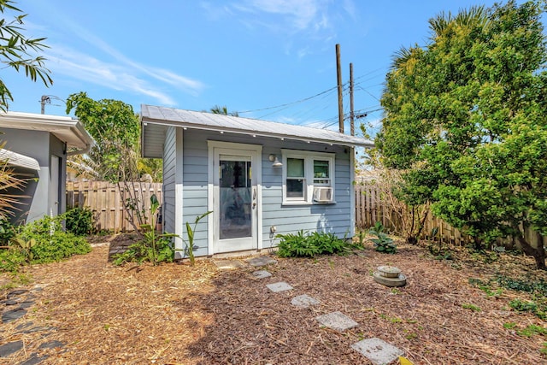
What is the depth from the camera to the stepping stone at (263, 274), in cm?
401.6
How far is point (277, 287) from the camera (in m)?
3.463
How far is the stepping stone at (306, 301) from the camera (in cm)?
298.0
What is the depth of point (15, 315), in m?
2.654
